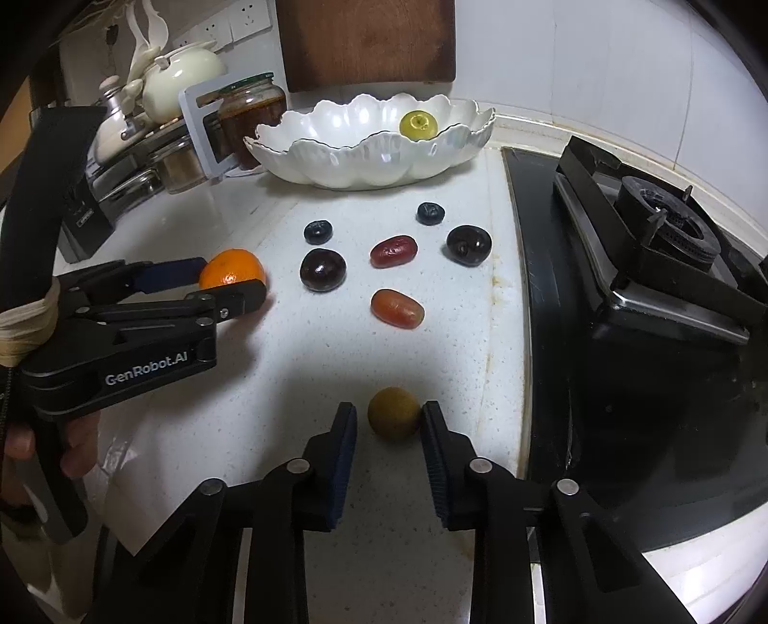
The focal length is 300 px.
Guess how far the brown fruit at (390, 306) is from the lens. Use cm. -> 15.5 centimeters.
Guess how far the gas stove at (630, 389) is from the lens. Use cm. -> 11.8 centimeters.
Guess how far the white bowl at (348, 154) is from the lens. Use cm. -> 19.8 centimeters.
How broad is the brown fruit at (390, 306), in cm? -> 1.7 centimeters.
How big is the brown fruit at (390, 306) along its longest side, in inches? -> 1.2 inches.
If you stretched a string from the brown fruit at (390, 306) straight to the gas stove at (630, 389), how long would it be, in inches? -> 5.6 inches.
